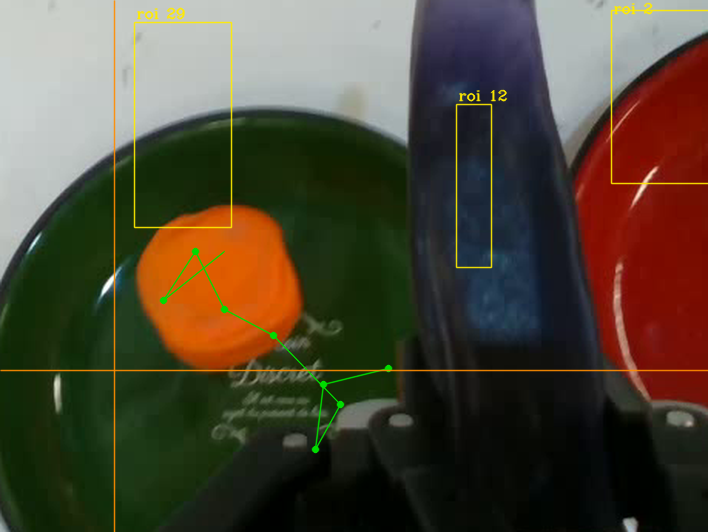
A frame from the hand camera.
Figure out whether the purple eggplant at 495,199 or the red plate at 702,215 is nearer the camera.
The purple eggplant.
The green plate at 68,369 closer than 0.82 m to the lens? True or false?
True.
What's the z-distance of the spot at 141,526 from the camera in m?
Approximately 0.386 m.
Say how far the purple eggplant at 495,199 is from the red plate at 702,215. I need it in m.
Approximately 0.270 m.
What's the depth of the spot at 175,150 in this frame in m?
Approximately 0.397 m.
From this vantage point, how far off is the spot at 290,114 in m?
Approximately 0.392 m.
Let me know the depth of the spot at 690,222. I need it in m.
Approximately 0.398 m.
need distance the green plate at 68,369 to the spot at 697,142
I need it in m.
Approximately 0.285 m.
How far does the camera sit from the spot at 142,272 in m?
Approximately 0.360 m.
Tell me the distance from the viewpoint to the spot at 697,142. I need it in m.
Approximately 0.401 m.
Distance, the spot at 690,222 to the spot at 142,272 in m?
Approximately 0.227 m.
